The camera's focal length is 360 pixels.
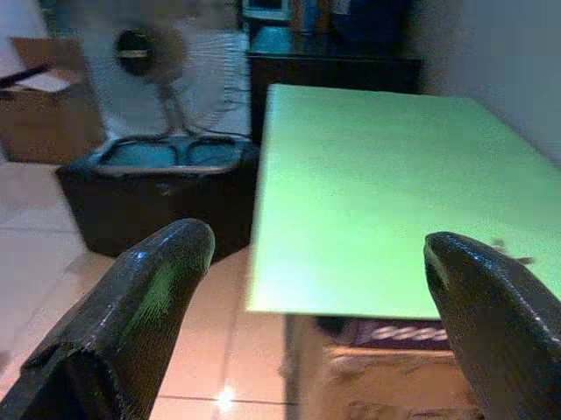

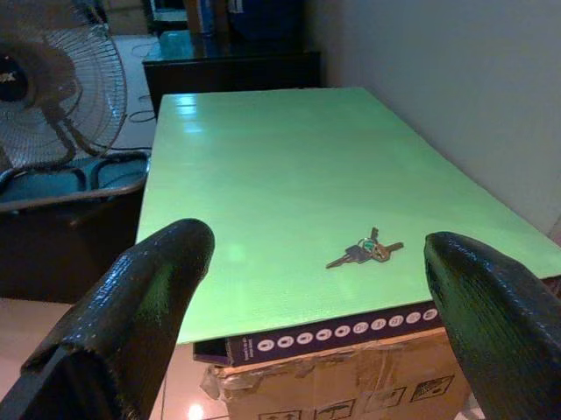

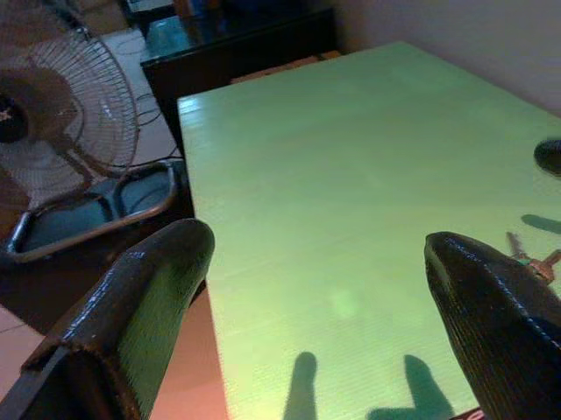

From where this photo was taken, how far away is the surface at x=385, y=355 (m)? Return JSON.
{"value_m": 0.25}
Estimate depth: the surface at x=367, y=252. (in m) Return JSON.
{"value_m": 0.32}
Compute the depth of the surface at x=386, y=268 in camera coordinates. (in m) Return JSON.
{"value_m": 0.31}
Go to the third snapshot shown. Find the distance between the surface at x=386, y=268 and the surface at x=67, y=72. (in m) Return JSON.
{"value_m": 0.66}
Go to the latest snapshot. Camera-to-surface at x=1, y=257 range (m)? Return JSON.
{"value_m": 0.78}
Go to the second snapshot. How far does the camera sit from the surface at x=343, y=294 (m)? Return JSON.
{"value_m": 0.34}
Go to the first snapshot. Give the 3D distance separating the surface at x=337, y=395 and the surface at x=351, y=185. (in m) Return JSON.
{"value_m": 0.25}
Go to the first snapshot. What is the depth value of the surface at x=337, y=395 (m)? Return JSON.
{"value_m": 0.38}
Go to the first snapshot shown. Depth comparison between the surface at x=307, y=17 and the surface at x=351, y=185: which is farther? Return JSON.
{"value": "surface at x=307, y=17"}
